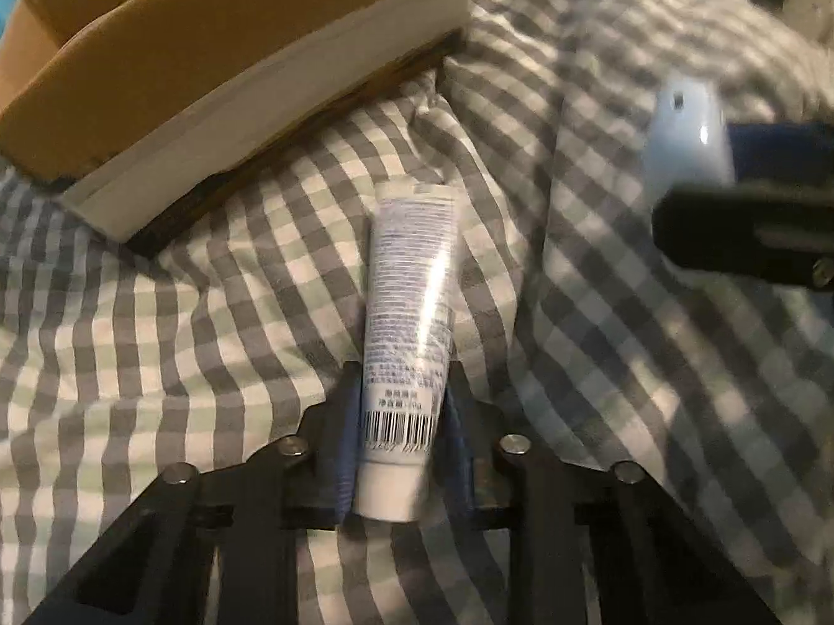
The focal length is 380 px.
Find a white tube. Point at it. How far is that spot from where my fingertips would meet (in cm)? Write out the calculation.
Where the fingertips would meet: at (399, 376), depth ~ 13.1 cm
White tube: at (416, 223), depth ~ 12.9 cm
Ahead = object depth - fingertip depth = 12.9 - 13.1 = -0.2 cm
Right of the fingertips ~ 0.6 cm
Down from the fingertips ~ -5.3 cm
Straight-line distance = sqrt(ahead**2 + right**2 + down**2) = sqrt((-0.2)**2 + 0.6**2 + (-5.3)**2) = 5.3 cm
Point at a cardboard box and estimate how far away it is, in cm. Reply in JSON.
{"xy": [133, 82], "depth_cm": 8.3}
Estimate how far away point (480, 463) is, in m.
0.075
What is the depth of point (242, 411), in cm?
10.9
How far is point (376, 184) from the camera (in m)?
0.159
